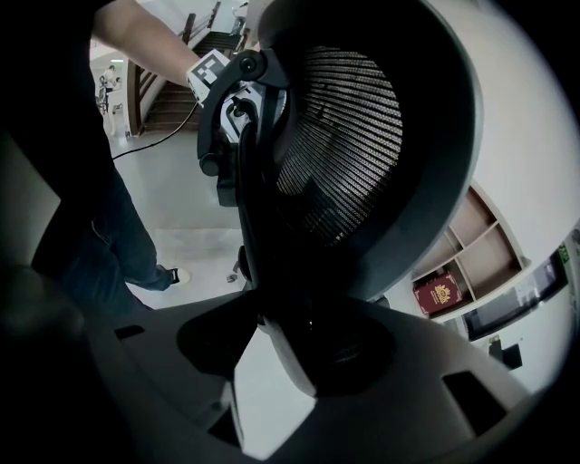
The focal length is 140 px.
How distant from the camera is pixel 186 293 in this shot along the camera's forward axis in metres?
0.781

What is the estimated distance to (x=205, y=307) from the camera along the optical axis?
0.063 meters

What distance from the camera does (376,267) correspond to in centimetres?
10.0

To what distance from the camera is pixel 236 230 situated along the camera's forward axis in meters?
0.996

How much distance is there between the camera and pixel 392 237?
0.089 m

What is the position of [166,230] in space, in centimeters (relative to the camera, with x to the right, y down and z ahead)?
(-85.8, 2.2, 78.4)

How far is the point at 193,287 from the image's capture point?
0.819 meters

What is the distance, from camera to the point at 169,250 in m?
0.811

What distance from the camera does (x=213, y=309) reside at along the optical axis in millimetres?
63

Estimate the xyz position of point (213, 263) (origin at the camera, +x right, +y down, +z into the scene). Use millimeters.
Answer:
(-548, 264, 925)

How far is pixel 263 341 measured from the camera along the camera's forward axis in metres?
0.787

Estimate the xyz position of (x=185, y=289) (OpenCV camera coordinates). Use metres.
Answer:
(-0.724, 0.440, 0.790)
